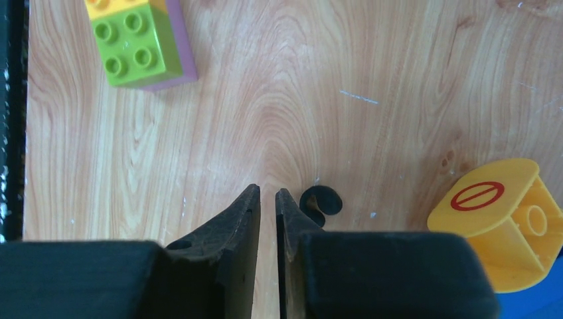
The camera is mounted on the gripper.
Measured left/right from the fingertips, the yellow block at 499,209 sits 10.0 cm right.
